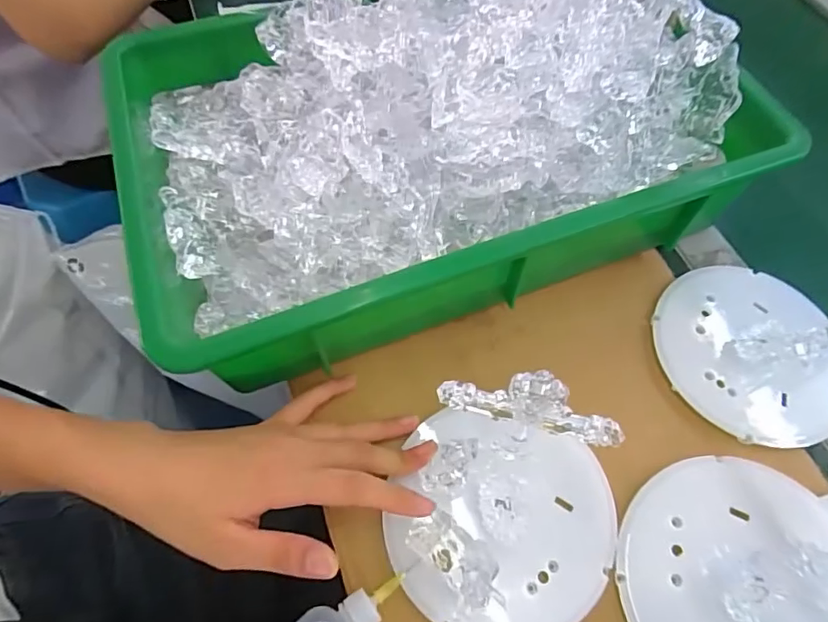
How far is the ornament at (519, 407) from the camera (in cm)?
26.1
